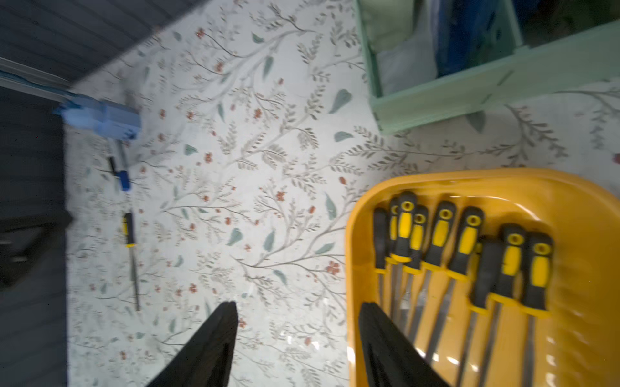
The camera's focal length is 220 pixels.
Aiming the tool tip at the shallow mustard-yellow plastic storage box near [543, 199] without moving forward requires 186 millimetres to the right and 7 millimetres up.
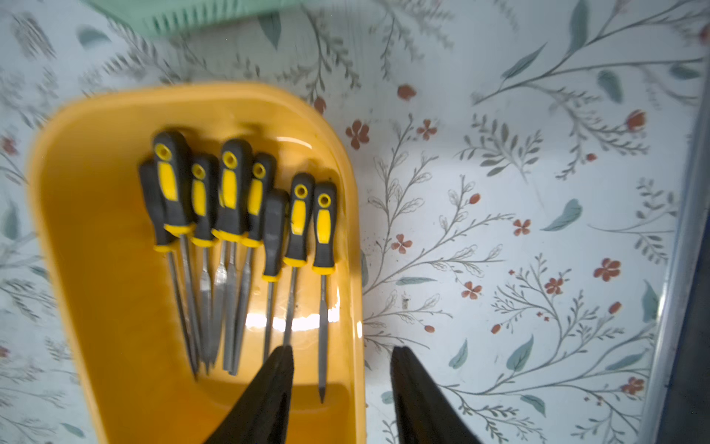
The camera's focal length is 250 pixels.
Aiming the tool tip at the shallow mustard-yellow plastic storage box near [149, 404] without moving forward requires 146 millimetres to the left and 111 millimetres down.
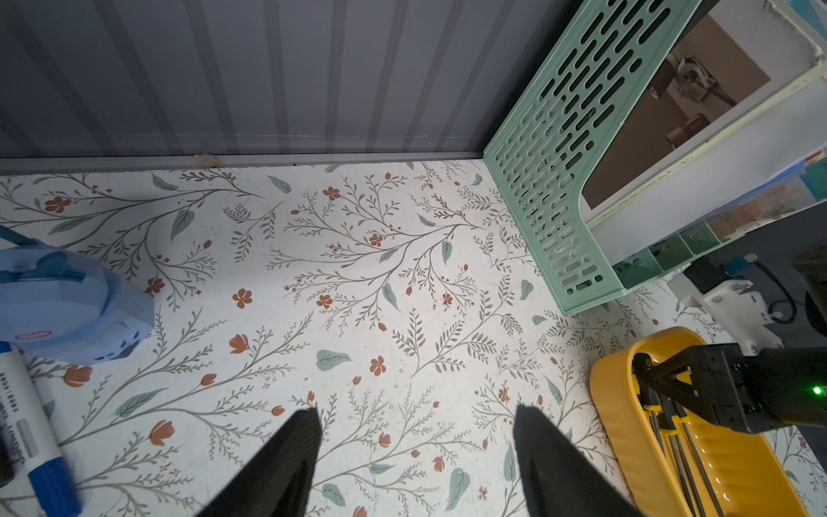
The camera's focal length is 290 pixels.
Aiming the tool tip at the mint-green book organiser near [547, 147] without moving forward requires 164 millimetres to the right and 41 millimetres up.
